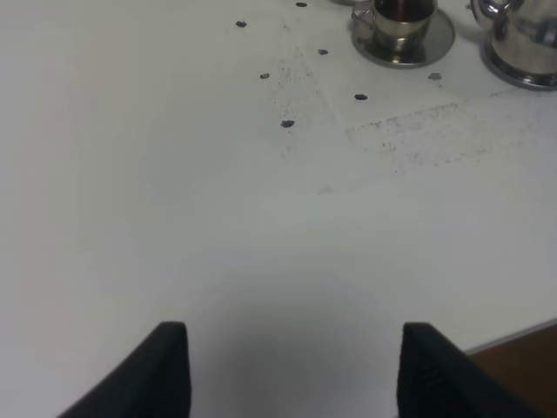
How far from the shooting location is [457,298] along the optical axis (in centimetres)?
35.1

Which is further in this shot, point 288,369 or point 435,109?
point 435,109

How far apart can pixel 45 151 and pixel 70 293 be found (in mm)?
138

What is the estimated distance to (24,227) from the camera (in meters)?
0.403

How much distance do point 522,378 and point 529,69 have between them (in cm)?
26.8

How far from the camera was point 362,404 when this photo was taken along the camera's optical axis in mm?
318

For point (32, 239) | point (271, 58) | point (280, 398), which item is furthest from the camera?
point (271, 58)

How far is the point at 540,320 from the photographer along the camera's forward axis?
340 mm

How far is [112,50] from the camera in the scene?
0.509 m

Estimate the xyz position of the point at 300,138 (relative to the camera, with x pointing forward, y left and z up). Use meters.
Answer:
(0.435, -0.019, 0.056)

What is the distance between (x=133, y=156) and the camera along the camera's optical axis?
0.436 meters

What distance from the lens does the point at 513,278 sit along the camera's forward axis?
1.168 ft

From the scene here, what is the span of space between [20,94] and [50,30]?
0.089 meters

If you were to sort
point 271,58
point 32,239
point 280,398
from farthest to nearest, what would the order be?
1. point 271,58
2. point 32,239
3. point 280,398

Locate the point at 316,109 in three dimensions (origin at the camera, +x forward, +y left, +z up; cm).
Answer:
(45.1, -3.3, 8.3)

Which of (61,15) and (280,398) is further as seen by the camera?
(61,15)

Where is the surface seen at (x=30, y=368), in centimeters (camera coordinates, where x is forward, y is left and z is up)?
(34.2, 15.8, -10.4)

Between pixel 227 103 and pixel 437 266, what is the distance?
0.224m

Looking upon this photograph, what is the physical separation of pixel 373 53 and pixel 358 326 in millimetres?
256

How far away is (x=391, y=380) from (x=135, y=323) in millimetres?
169

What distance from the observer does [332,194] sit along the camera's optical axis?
40.2 cm

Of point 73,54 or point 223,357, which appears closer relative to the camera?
point 223,357

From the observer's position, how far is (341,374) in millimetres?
328
